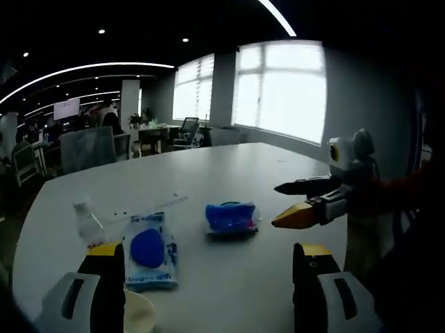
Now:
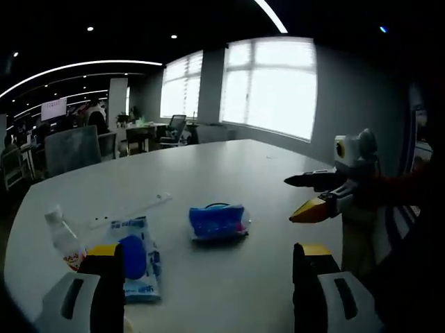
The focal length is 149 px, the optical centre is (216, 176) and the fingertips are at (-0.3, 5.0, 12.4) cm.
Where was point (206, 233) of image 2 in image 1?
[221, 228]
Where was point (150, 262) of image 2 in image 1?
[168, 253]
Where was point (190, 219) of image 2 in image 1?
[207, 215]
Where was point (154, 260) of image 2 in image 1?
[171, 251]
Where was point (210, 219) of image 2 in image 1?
[224, 215]
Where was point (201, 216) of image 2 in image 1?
[216, 212]
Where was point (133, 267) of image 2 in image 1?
[151, 257]
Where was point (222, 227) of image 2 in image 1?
[235, 223]
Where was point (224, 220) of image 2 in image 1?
[236, 216]
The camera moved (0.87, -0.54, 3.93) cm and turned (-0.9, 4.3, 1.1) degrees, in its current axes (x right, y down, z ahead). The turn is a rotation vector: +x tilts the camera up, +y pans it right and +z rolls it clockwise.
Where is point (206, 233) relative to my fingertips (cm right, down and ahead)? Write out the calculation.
Same point in image 1: (221, 228)
Lens distortion: small
With the camera's turn undone = (221, 228) rotated by (0.9, -4.3, -1.1) degrees = (211, 225)
Shift in y = 225 − 233 = -8 px, too small to triangulate
Depth ≈ 31.6 cm
Right of the camera ≈ -2.1 cm
Down from the camera ≈ 12.9 cm
From the fingertips = (right, down, depth) − fingertips = (-2.1, 12.9, 31.6) − (-0.3, 5.0, 12.4) = (-1.8, 7.9, 19.2) cm
Between the fingers? no
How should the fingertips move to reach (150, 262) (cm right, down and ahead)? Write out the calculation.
Same point in image 1: (168, 253)
Lens distortion: too large to triangulate
Depth ≈ 24.7 cm
Right of the camera ≈ -13.5 cm
Down from the camera ≈ 17.9 cm
From the fingertips = (right, down, depth) − fingertips = (-13.5, 17.9, 24.7) − (-0.3, 5.0, 12.4) = (-13.2, 12.9, 12.3) cm
Between the fingers? no
